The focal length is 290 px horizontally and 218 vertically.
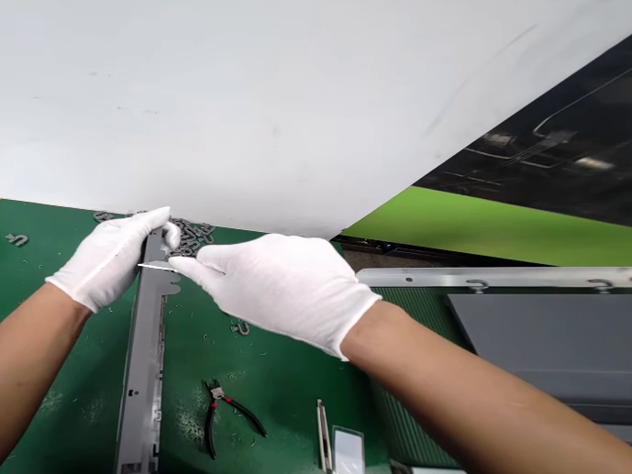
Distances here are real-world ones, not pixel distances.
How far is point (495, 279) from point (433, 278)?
10.6 centimetres

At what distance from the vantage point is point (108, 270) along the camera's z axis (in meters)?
0.201

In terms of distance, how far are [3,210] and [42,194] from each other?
0.100m

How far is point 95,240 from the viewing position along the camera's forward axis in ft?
0.690

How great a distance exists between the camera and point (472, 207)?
1161 mm

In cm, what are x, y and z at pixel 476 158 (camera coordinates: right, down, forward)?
(53.0, -36.5, 140.9)

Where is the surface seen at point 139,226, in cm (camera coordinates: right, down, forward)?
(-15.2, -1.6, 23.0)

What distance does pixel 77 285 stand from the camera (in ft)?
0.607

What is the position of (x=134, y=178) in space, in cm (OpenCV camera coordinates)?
(-40.3, -18.8, 59.9)

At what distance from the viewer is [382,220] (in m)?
1.249

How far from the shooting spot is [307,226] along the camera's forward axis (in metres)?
0.865

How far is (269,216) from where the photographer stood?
2.627 ft

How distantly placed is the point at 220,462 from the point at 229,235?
0.667 m

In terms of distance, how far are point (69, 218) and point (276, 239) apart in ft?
2.137

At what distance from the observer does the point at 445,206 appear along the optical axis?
45.45 inches

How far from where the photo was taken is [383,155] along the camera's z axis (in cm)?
67.1
